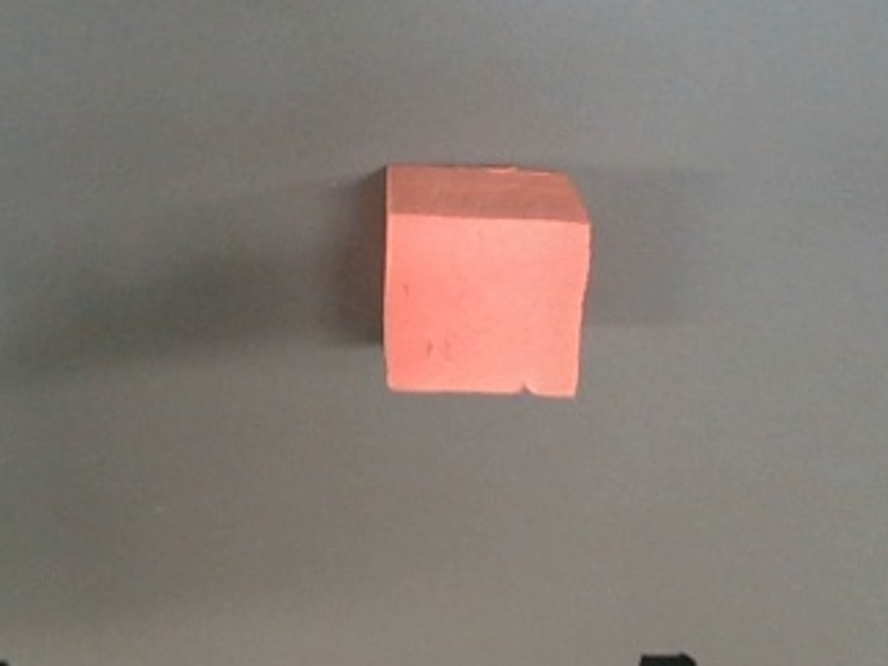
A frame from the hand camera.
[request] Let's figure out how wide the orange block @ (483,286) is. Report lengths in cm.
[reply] Roughly 6.3 centimetres.
